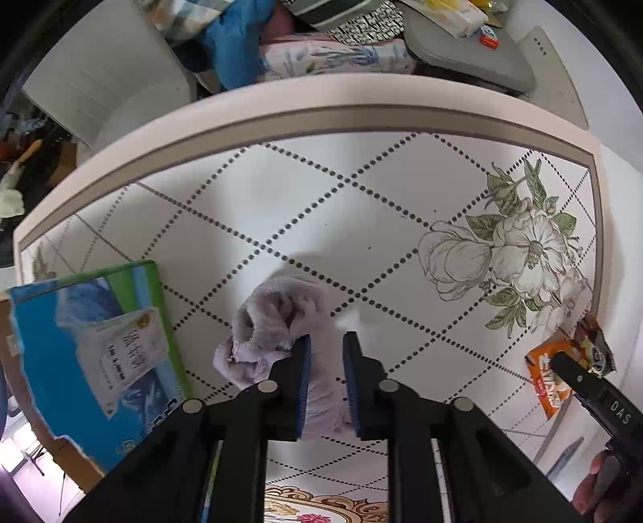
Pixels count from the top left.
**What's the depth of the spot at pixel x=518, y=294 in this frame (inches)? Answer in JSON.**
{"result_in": 5.5}

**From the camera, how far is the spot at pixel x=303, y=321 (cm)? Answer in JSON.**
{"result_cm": 12.3}

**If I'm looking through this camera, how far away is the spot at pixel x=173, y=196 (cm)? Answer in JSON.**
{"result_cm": 13.5}

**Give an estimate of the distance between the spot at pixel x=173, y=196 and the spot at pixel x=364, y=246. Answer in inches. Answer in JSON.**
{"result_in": 5.0}

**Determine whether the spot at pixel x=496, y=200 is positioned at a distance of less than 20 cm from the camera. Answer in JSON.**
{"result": true}

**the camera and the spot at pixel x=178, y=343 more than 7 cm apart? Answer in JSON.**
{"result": true}

